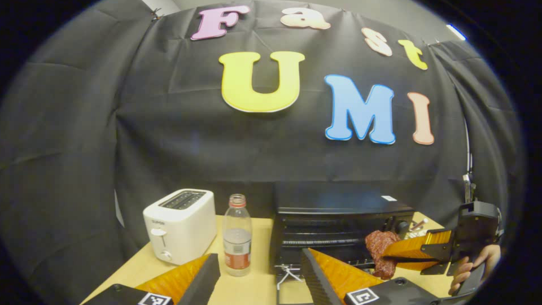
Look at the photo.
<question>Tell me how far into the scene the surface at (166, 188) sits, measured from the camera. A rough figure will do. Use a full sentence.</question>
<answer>The camera depth at the surface at (166, 188) is 66 cm.</answer>
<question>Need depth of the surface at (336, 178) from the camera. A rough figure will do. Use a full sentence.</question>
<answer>The camera sees the surface at (336, 178) at a depth of 70 cm.</answer>
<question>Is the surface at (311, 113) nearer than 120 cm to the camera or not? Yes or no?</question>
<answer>Yes.</answer>
